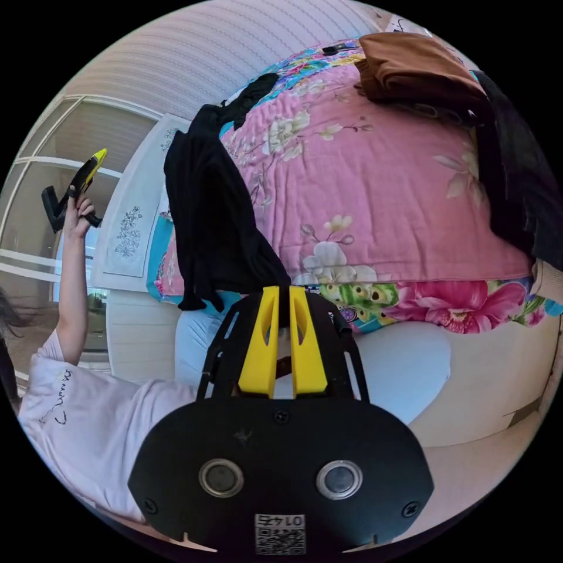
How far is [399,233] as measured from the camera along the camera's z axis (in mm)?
167

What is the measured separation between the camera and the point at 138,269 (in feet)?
2.912

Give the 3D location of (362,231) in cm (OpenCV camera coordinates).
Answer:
(10.4, -7.4, 19.5)

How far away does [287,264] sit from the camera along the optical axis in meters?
0.267

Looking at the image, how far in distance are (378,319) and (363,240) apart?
12.4 centimetres

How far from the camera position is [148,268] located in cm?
92.5

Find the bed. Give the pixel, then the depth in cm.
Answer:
[375,193], 18.4 cm

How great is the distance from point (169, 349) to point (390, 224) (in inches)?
62.35

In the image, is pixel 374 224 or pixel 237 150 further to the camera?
pixel 237 150

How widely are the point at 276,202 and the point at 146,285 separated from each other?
1.134 meters

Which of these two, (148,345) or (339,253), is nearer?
(339,253)

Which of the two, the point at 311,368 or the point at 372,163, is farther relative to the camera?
the point at 372,163

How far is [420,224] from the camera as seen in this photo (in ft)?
0.490

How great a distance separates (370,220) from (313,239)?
0.085m

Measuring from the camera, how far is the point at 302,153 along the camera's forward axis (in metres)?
0.261

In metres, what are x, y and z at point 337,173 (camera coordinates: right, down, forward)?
(0.086, -0.181, 0.217)

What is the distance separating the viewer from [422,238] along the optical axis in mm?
149

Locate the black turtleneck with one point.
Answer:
(214, 217)

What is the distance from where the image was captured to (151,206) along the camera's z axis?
3.044 feet
